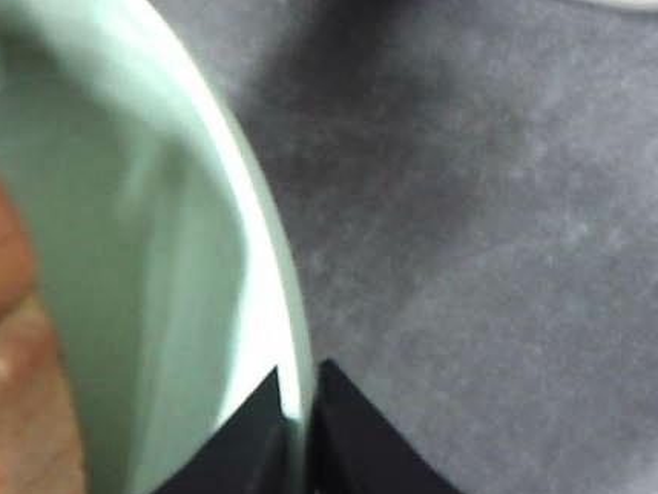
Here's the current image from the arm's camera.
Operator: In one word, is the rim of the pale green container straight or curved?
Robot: Curved
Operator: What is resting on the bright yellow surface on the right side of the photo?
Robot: The surface there is grey, not yellow.
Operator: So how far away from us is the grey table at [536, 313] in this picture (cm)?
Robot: 22.6 cm
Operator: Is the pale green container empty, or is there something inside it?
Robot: There is something brownish inside it.
